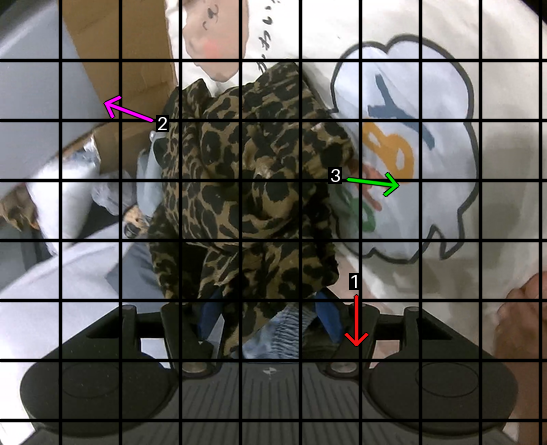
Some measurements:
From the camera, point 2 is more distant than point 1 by 44.2 centimetres.
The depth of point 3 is 13.9 centimetres.
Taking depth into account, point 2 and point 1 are 75.1 centimetres apart.
